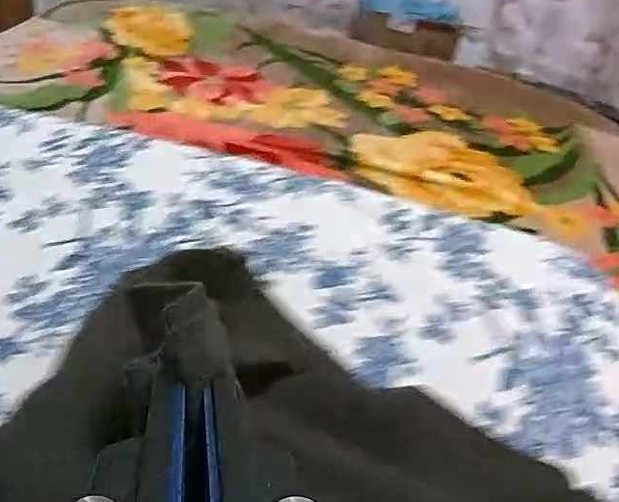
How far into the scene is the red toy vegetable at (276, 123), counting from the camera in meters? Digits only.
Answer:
no red toy vegetable visible
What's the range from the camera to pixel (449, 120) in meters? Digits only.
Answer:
1.11
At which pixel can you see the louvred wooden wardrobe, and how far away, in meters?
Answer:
not in frame
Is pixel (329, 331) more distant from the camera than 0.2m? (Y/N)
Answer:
Y
